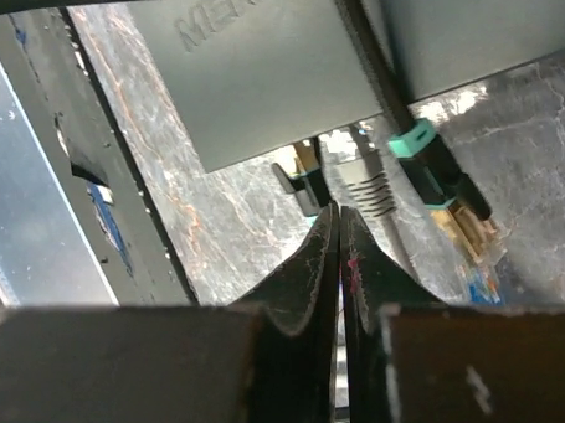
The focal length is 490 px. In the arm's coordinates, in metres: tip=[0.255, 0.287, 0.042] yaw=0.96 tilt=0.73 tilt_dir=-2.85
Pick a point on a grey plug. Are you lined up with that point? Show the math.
Grey plug: pixel (368, 182)
Going straight down, the gripper lands at: (368, 199)
Error right in the picture ≈ -0.001 m
Error up in the picture ≈ 0.007 m
Picture right, in the arm's axes = (cos(yaw), sin(yaw)) = (cos(0.96), sin(0.96)) = (0.574, 0.819)
Picture up, in the arm's axes = (-sin(yaw), cos(yaw)) = (-0.819, 0.574)
Move = error right · picture right + error up · picture up = -0.001 · (0.574, 0.819) + 0.007 · (-0.819, 0.574) = (-0.006, 0.003) m
Target = tip + move = (0.255, 0.287) + (-0.006, 0.003) = (0.249, 0.290) m
Distance to move = √((-0.006)² + 0.003²) = 0.007 m
Lined up (within 0.02 m)? 0.007 < 0.02, so yes
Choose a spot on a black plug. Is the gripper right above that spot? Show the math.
Black plug: pixel (306, 178)
Going straight down, the gripper lands at: (368, 199)
Error right in the picture ≈ -0.027 m
Error up in the picture ≈ 0.000 m
Picture right, in the arm's axes = (cos(yaw), sin(yaw)) = (cos(0.96), sin(0.96)) = (0.574, 0.819)
Picture up, in the arm's axes = (-sin(yaw), cos(yaw)) = (-0.819, 0.574)
Move = error right · picture right + error up · picture up = -0.027 · (0.574, 0.819) + 0.000 · (-0.819, 0.574) = (-0.015, -0.022) m
Target = tip + move = (0.255, 0.287) + (-0.015, -0.022) = (0.240, 0.265) m
Distance to move = √((-0.015)² + (-0.022)²) = 0.027 m
Lined up (within 0.02 m)? 0.027 ≥ 0.02, so no
